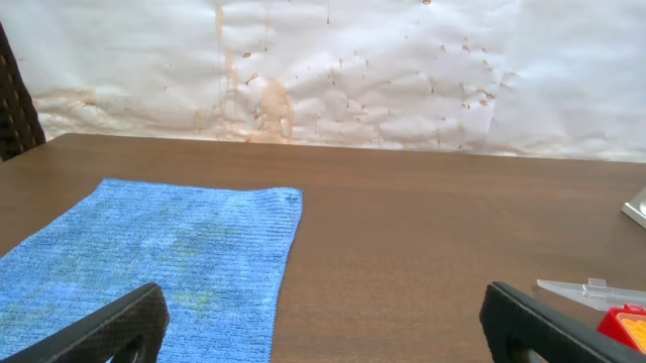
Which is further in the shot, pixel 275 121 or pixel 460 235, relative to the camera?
pixel 275 121

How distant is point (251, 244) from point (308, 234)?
0.07 meters

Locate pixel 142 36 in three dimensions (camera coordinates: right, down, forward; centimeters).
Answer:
(-29.3, -24.7, 54.9)

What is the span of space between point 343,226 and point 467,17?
390mm

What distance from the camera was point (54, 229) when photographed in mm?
374

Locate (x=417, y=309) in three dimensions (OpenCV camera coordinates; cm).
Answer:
(9.4, 11.7, 30.2)

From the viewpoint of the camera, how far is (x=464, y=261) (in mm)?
358

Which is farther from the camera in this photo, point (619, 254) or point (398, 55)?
point (398, 55)

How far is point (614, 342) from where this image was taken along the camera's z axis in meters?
0.06

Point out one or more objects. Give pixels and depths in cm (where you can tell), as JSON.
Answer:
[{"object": "blue cloth", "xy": [151, 256], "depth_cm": 34.3}, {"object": "white wall", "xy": [405, 70], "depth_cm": 55.2}, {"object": "clear lid", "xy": [596, 292]}, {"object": "tip box", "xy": [629, 325], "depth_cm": 22.5}]

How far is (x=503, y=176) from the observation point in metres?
0.53

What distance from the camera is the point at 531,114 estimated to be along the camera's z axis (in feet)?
1.88

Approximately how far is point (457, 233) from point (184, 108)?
50.4cm

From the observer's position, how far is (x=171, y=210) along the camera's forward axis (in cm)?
41.6

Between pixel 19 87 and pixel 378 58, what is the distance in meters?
0.66

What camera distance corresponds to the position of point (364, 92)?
573 millimetres

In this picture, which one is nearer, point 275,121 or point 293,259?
point 293,259

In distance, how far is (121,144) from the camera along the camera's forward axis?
1.954ft
